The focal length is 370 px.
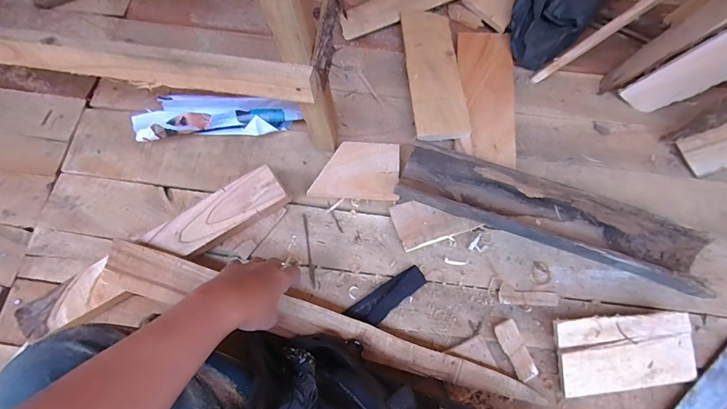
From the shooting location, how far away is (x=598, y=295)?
21.02 inches

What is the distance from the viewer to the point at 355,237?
56.0 centimetres

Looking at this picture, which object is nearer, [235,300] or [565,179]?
[235,300]

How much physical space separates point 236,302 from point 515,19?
2.015 ft

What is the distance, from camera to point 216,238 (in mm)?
536

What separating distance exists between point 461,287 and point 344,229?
192 millimetres

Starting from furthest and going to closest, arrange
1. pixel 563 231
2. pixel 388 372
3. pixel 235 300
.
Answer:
pixel 563 231, pixel 388 372, pixel 235 300

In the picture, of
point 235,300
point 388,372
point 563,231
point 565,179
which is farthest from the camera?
point 565,179

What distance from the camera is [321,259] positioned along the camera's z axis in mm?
547

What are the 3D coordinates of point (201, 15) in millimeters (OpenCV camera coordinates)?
(-297, -347, 678)

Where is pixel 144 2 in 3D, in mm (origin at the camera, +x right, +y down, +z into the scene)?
(-408, -377, 688)

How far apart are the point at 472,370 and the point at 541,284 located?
0.163 meters

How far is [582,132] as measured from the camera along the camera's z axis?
2.053 feet

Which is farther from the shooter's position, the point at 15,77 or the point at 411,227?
the point at 15,77

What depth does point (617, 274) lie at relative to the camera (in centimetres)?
54.6

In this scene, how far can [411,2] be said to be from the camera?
26.82 inches

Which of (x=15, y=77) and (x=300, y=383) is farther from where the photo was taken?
(x=15, y=77)

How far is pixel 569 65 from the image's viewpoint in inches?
25.60

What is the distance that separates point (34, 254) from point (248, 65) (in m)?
0.441

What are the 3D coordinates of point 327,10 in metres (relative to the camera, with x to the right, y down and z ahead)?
(-0.043, -0.233, 0.443)

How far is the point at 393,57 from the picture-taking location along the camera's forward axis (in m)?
0.661

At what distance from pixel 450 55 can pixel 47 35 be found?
549 mm

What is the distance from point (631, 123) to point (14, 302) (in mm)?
1000
